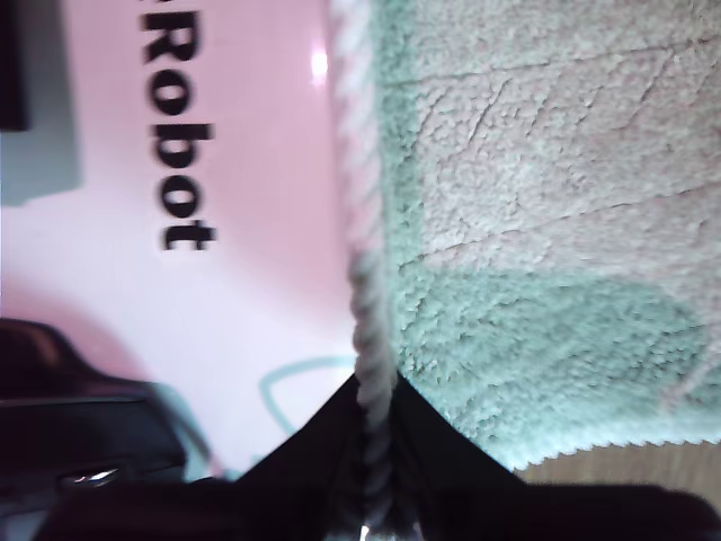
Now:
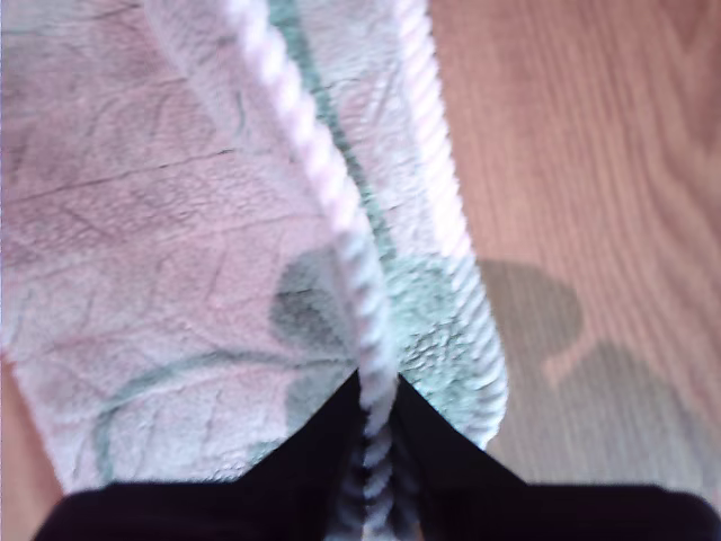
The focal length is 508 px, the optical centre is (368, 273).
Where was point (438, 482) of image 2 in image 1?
on the gripper
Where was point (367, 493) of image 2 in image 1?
moved
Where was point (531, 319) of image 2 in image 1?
out of view
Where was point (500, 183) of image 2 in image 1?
out of view
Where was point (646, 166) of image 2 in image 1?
out of view
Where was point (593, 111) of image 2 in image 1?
out of view
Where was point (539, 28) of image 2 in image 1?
out of view
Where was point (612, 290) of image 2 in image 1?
out of view
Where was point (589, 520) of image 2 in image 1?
on the gripper
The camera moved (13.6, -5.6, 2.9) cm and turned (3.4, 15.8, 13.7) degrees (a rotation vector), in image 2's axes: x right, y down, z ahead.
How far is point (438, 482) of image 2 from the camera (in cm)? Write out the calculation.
Same point in image 1: it moves with the camera, so can't triangulate
Estimated depth ≈ 7.7 cm
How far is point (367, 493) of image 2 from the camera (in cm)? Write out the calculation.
Same point in image 1: it moved, so can't triangulate
Estimated depth ≈ 10.8 cm
